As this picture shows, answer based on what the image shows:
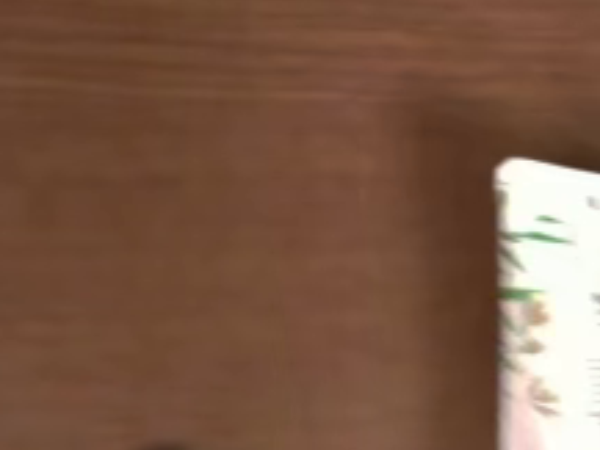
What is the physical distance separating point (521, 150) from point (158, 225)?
122 mm

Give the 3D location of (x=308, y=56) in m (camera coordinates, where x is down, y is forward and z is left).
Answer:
(-0.056, 0.301, -0.004)

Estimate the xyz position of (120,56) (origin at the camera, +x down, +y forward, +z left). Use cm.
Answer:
(-5.5, 30.4, 5.7)

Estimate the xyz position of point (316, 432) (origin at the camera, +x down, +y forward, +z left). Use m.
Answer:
(0.067, 0.299, -0.007)

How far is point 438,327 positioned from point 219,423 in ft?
0.252

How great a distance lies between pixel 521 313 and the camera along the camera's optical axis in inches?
10.17

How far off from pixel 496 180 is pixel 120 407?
0.466 ft

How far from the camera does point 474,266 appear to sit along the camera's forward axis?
298mm

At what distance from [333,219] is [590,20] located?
0.369 feet

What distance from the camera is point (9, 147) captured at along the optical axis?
0.999 feet

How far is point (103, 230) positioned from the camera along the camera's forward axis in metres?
0.303

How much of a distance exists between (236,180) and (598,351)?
12.8cm

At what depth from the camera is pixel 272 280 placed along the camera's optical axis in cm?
30.1

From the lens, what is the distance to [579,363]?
25.2cm

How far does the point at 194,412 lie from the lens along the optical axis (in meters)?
0.301

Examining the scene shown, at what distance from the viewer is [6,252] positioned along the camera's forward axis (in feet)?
0.998

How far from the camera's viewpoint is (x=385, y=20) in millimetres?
300

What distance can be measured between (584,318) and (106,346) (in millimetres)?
151
